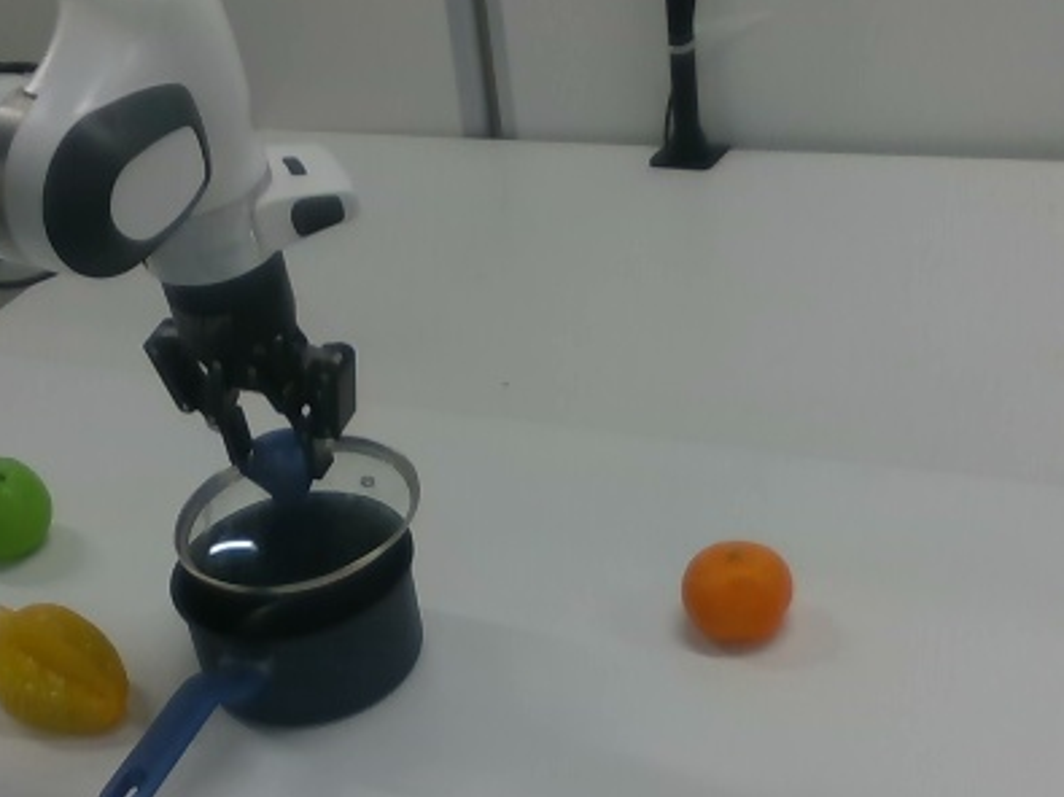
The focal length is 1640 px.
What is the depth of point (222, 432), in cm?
107.5
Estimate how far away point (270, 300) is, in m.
0.970
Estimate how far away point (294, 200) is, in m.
0.933
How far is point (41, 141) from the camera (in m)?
0.798
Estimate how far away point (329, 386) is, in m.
0.998
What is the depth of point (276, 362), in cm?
100.4
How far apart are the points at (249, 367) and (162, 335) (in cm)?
7.3
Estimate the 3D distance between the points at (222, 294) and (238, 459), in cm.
17.0
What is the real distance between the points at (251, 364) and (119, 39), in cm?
23.9
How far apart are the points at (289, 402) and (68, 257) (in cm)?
23.0
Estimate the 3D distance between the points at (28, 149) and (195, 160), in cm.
9.0
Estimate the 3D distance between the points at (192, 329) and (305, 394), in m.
0.093
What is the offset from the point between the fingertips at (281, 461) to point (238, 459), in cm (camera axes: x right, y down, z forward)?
-2.9, -0.2, 0.3
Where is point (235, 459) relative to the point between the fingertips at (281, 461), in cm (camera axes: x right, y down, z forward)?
-3.1, -0.2, 0.1
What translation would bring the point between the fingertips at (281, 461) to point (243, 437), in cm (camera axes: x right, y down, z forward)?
-2.6, -1.6, 0.5
